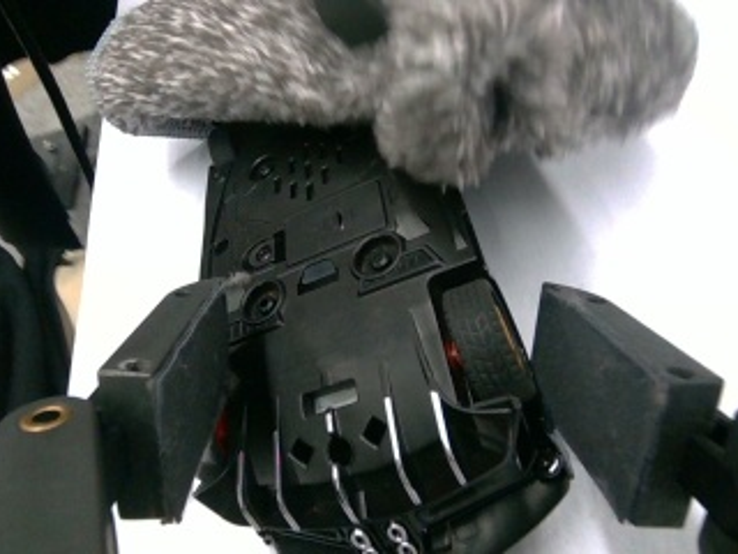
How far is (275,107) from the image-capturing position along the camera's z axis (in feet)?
0.429

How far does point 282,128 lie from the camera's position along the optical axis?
0.148 m

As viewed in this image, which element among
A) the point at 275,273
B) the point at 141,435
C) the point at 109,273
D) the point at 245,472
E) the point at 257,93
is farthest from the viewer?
the point at 109,273

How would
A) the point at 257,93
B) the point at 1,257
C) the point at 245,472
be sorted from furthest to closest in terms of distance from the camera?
the point at 1,257 → the point at 257,93 → the point at 245,472

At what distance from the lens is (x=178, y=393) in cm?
6.8

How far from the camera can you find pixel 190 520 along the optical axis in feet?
0.343

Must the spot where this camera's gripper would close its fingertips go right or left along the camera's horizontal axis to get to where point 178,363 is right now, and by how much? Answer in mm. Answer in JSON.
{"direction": "left", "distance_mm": 27}

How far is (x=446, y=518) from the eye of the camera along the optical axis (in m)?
0.077

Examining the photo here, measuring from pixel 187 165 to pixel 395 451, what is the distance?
0.147 meters

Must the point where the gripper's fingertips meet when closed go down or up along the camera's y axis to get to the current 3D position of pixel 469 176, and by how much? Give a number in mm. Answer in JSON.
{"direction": "up", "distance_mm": 26}

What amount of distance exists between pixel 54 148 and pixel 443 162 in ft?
4.796

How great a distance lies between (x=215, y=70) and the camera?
0.436ft

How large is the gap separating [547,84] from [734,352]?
78mm

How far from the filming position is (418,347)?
83 millimetres

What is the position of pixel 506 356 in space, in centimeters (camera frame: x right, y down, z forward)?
(2.2, 1.3, 8.2)

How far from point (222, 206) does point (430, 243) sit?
0.220 feet

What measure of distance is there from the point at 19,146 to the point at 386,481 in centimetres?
42.6

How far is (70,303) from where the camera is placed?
0.261 m

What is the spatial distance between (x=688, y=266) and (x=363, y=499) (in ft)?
0.361

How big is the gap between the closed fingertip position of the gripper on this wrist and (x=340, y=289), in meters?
0.019

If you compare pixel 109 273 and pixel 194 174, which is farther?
pixel 194 174

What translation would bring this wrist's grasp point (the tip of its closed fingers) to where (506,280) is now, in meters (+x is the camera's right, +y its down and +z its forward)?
(0.037, -0.006, 0.029)

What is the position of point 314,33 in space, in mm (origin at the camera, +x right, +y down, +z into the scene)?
(-13, -59, 121)

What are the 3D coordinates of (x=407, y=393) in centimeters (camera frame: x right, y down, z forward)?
(0.6, 1.8, 8.0)

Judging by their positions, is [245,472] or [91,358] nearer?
[245,472]

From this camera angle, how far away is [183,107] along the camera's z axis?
14.3 centimetres

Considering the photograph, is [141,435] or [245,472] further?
[245,472]
